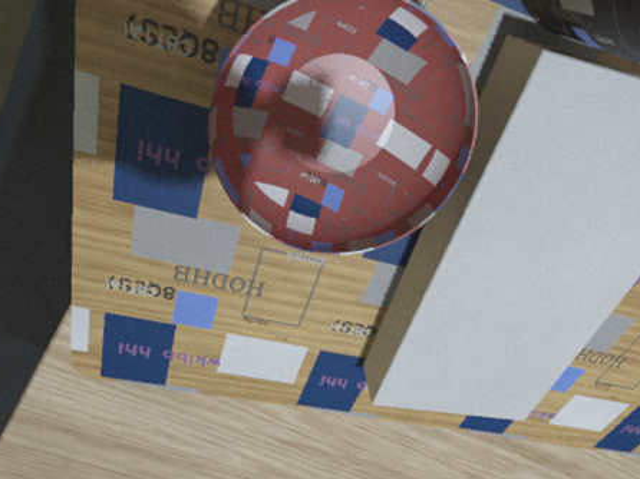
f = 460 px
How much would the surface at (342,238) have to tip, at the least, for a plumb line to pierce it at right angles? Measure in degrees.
70
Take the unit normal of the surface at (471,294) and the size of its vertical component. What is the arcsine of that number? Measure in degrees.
90
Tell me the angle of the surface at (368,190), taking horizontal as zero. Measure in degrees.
36
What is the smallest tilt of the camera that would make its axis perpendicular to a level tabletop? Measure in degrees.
32
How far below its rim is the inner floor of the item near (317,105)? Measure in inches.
1.5
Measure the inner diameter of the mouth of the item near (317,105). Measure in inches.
4.8
